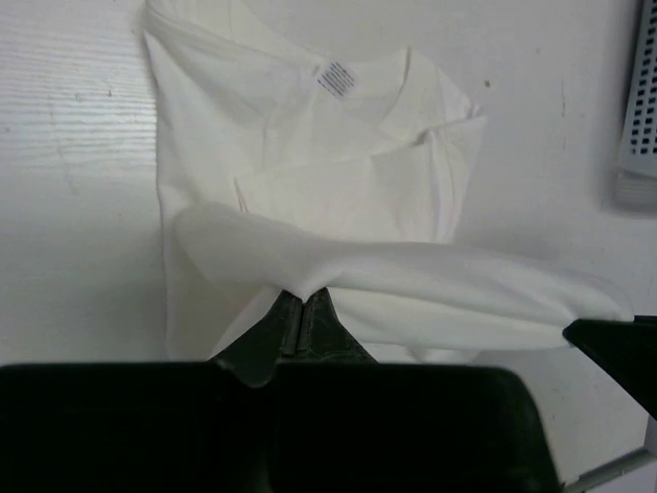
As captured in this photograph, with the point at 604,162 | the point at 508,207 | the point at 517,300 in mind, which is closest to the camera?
the point at 517,300

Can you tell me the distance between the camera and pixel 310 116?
1.006 feet

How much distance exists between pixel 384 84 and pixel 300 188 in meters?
0.111

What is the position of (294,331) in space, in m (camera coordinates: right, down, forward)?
(-0.008, 0.020, 0.099)

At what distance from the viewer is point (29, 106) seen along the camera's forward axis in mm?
230

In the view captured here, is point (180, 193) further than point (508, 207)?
No

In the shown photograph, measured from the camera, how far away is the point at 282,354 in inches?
3.32

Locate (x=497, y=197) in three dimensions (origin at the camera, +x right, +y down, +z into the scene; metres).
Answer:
(0.167, -0.048, 0.405)

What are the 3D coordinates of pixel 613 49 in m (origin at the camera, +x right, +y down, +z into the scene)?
(0.311, -0.215, 0.450)

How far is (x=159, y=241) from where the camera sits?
10.73 inches

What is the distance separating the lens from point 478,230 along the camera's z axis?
401mm

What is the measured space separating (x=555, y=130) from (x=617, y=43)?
0.132m

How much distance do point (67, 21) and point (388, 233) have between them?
0.262 meters

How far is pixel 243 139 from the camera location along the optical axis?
0.942ft

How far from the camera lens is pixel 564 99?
0.427 m

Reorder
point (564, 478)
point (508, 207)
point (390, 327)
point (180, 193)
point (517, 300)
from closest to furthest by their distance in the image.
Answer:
point (390, 327) → point (517, 300) → point (180, 193) → point (508, 207) → point (564, 478)

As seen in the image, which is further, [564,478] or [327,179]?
[564,478]

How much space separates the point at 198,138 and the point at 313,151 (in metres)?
0.085

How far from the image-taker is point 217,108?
27.6cm

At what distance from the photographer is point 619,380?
0.230 metres

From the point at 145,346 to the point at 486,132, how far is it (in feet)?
1.124

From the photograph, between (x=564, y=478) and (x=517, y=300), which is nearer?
(x=517, y=300)

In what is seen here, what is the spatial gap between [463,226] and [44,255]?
33.5cm
